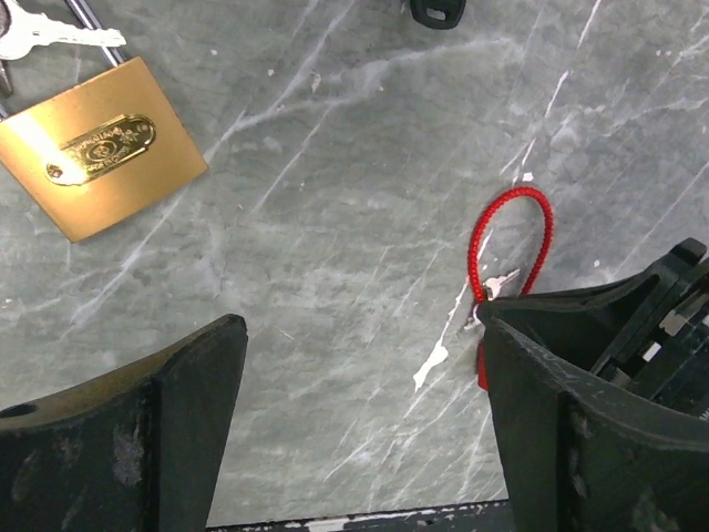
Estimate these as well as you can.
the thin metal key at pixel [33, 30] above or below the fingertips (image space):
above
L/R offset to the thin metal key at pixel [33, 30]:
left: 11 cm
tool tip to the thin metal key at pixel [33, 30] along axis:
7 cm
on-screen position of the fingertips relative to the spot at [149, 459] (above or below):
above
